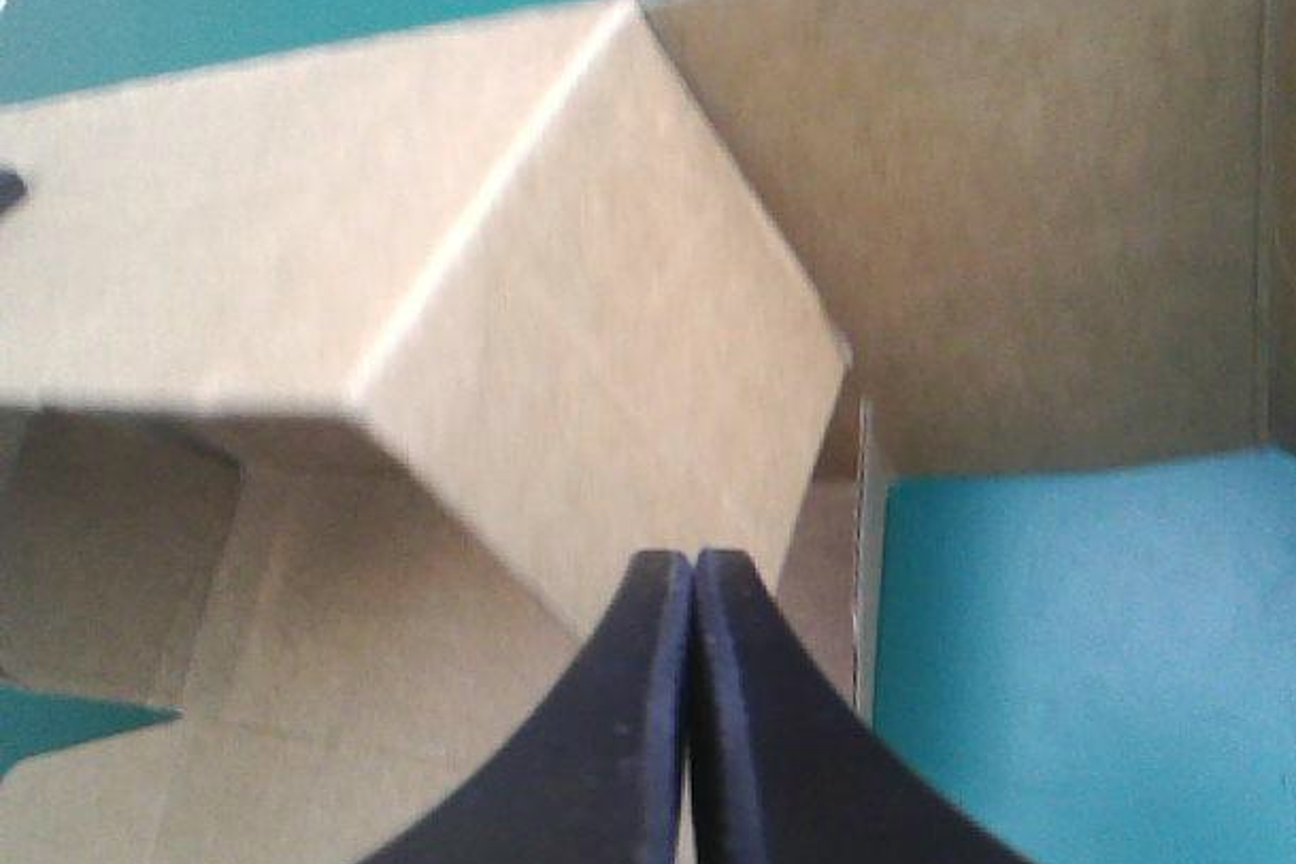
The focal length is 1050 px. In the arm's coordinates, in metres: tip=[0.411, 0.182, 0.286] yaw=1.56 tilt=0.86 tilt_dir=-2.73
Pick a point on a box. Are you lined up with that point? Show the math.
Box: at (556, 313)
Where the gripper would land if lowered vertically: (994, 731)
Gap right in the picture ≈ -0.041 m
Gap up in the picture ≈ 0.061 m
Picture right, in the arm's axes = (cos(yaw), sin(yaw)) = (cos(1.56), sin(1.56)) = (0.011, 1.000)
Picture up, in the arm's axes = (-sin(yaw), cos(yaw)) = (-1.000, 0.011)
Move = gap right × picture right + gap up × picture up = -0.041 × (0.011, 1.000) + 0.061 × (-1.000, 0.011) = (-0.061, -0.040) m
Goal = tip + move = (0.411, 0.182) + (-0.061, -0.040) = (0.350, 0.142) m
Distance to move = √((-0.061)² + (-0.040)²) = 0.073 m
Lined up (within 0.02 m)? 0.073 ≥ 0.02, so no
